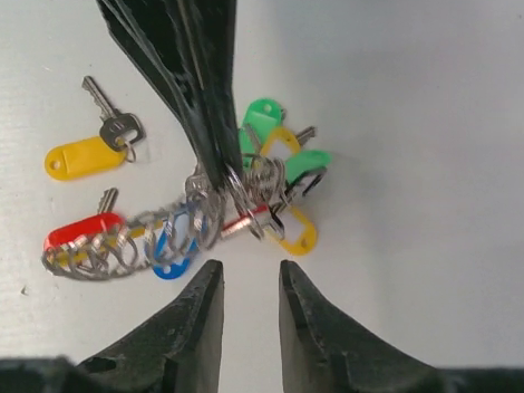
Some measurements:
### Could you work out the 3D offset from the gripper's fingertips to the yellow-tagged key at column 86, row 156? Three numbers please, in centimeters, along the camera axes: x right, y down, z forward.
(-10.1, -5.3, 14.1)

### What are the components, in centimeters, of the vector that starts at the fingertips and ends at the yellow tag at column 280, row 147? Use camera axes x right, y down, z forward.
(1.7, -6.0, 15.1)

